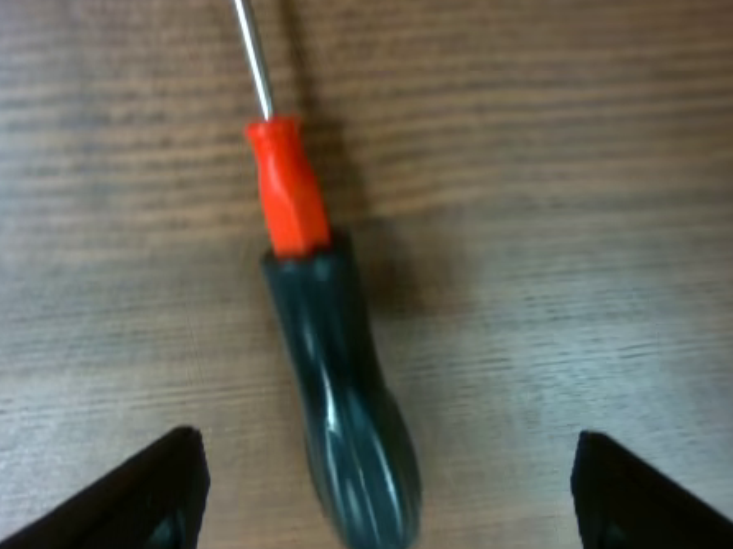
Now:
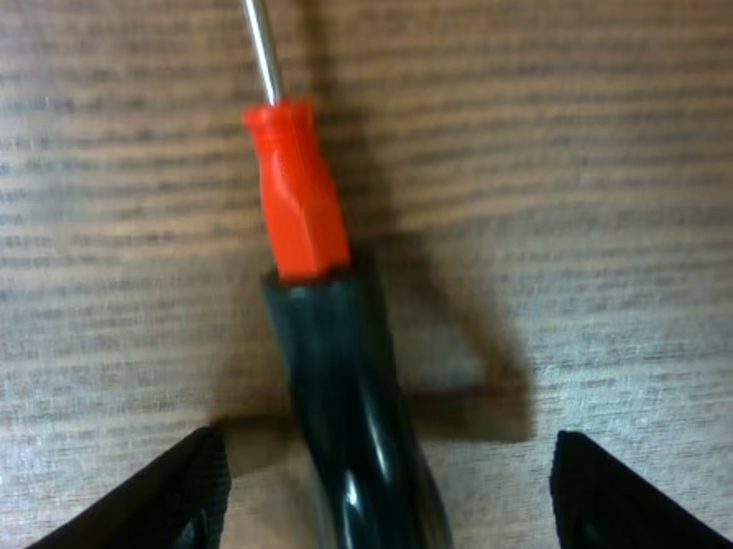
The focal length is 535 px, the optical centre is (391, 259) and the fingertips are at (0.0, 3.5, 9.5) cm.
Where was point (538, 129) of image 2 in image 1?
[485, 133]
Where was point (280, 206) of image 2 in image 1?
[274, 199]
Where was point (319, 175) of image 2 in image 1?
[304, 174]
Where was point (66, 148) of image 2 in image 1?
[104, 154]
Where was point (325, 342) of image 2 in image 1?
[311, 307]
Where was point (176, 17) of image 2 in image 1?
[190, 49]
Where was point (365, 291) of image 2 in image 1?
[343, 266]
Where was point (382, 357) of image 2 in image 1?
[357, 319]
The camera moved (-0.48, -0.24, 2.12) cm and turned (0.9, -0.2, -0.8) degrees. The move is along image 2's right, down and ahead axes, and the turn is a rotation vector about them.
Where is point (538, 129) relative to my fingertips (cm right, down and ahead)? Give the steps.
Same point in image 1: (485, 133)
Lens distortion: small
With the camera's turn undone = (485, 133) rotated by (-0.9, 0.2, 0.8) degrees = (488, 143)
Parallax in x = 488 - 538 = -50 px
Pixels from centre = 488 - 391 = 97 px
Depth = (focal length * move right - pixels from centre * move ahead) / parallax = (535 * (-0.48) - 97 * 2.12) / (-50) = (-256.8 - 205.64) / (-50) = -462.44 / (-50) = 9.2 cm
Right of the camera = (x - centre x) * depth / focal length = (538 - 391) * 9.2 / 535 = 2.5 cm
Down from the camera = (y - centre y) * depth / focal length = (129 - 259) * 9.2 / 535 = -2.2 cm
Offset = (right, down, depth) - fingertips = (2.5, -2.2, 9.2) - (0.0, 3.5, 9.5) = (2.5, -5.7, -0.3) cm
Would closing now pinch that exact spot? no
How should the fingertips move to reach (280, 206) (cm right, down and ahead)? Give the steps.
Same point in image 1: (274, 199)
Lens distortion: small
With the camera's turn undone = (274, 199) rotated by (-0.9, 0.2, 0.8) degrees = (277, 206)
Parallax in x = 277 - 280 = -3 px, too small to triangulate
Depth by eye ~ 7.5 cm
Right of the camera = (x - centre x) * depth / focal length = (280 - 391) * 7.5 / 535 = -1.6 cm
Down from the camera = (y - centre y) * depth / focal length = (206 - 259) * 7.5 / 535 = -0.7 cm
Offset = (right, down, depth) - fingertips = (-1.6, -0.7, 7.5) - (0.0, 3.5, 9.5) = (-1.6, -4.2, -2.0) cm
Would closing now pinch that exact spot? no
